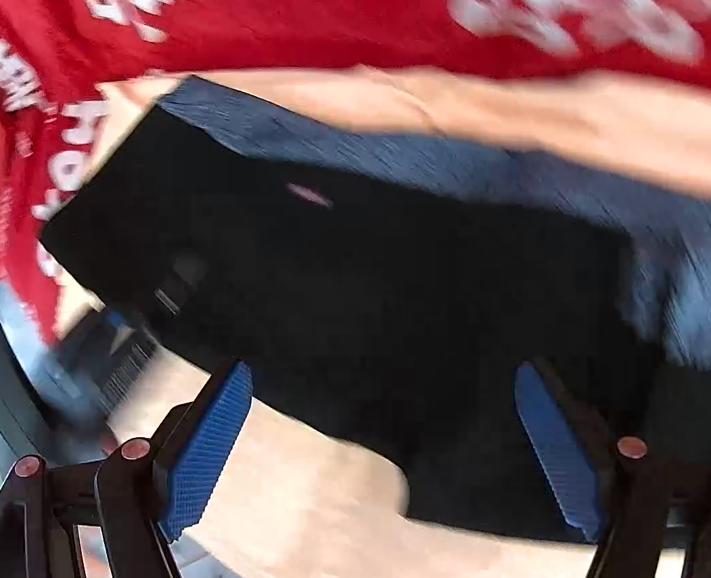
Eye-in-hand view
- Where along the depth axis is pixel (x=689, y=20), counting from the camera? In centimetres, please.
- Roughly 10.7 centimetres
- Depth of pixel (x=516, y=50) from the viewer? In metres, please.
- Roughly 0.184 metres
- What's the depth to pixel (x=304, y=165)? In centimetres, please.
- Roughly 25.3 centimetres
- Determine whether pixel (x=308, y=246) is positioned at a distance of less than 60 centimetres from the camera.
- Yes
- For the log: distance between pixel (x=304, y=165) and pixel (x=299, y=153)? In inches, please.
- Roughly 0.3 inches
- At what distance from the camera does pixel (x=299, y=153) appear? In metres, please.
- Roughly 0.254 metres
